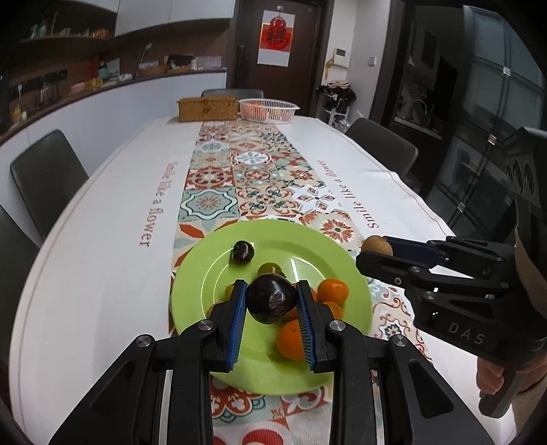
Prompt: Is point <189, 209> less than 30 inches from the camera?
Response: yes

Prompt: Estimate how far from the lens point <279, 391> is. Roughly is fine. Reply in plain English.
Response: Along the camera's viewing axis, point <279, 391> is 5 inches out.

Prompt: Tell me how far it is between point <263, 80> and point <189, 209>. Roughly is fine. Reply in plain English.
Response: Going straight from point <263, 80> to point <189, 209> covers 85 inches.

